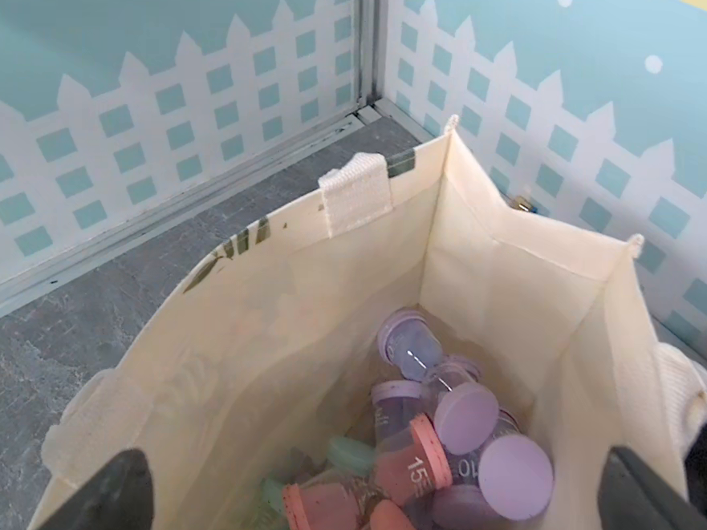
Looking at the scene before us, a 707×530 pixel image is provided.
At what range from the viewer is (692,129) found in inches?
16.82

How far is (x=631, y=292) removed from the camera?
241 mm

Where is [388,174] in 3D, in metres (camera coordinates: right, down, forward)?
(0.019, -0.046, 0.283)

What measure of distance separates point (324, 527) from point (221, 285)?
0.518ft

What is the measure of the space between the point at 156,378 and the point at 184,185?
0.475m

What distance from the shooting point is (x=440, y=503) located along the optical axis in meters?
0.357

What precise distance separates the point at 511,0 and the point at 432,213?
0.307 meters

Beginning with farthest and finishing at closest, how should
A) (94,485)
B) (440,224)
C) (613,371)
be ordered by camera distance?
(440,224) > (613,371) > (94,485)

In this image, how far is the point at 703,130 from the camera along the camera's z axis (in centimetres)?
42.0

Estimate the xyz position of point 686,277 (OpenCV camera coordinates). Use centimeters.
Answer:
(31.7, 0.8, 50.4)

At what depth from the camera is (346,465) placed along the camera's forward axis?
14.37 inches

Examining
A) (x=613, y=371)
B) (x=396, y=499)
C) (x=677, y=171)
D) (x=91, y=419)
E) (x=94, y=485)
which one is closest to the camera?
(x=94, y=485)

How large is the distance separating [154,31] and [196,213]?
0.186m

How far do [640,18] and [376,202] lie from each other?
11.90 inches

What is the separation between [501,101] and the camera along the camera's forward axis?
23.06 inches

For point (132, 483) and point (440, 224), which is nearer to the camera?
point (132, 483)

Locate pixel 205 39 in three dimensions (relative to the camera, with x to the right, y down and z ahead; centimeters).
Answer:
(-16.1, -23.1, 56.8)

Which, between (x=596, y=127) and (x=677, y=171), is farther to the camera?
(x=596, y=127)

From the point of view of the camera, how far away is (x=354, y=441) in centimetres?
38.9

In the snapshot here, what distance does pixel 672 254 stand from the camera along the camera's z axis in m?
0.502

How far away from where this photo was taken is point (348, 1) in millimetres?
650

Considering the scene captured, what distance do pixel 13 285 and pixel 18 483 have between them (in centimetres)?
22.2

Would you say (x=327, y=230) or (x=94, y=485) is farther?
(x=327, y=230)
